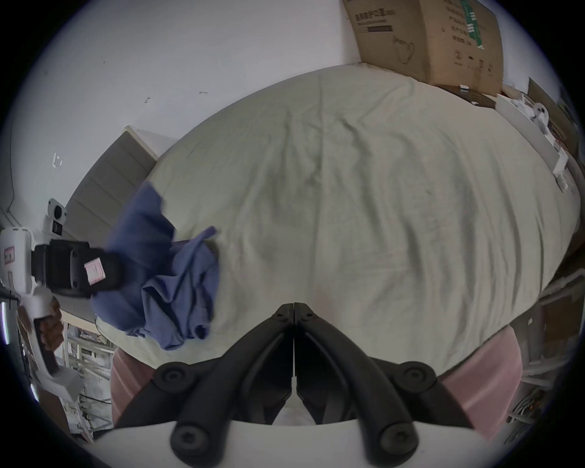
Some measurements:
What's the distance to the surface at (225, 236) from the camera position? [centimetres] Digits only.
23.3
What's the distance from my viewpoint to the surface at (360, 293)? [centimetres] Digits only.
14.1
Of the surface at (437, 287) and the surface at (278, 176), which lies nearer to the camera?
surface at (437, 287)
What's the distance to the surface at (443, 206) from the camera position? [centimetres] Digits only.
14.3
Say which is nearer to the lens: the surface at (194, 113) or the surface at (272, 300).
surface at (272, 300)
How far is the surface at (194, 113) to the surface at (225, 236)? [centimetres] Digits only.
106.9
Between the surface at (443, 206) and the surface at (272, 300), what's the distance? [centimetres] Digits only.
21.4
